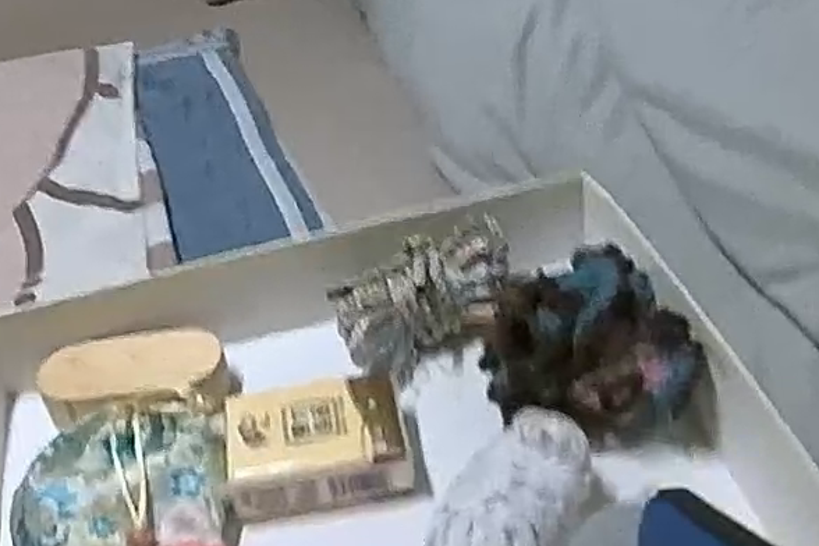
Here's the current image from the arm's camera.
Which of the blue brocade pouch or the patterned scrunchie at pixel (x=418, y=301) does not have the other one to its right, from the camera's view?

The patterned scrunchie.

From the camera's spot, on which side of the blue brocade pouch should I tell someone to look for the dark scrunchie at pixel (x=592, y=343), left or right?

Right.

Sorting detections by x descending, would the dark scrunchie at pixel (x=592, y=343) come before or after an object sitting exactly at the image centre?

Before.

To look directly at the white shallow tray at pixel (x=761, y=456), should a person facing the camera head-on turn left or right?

Left.

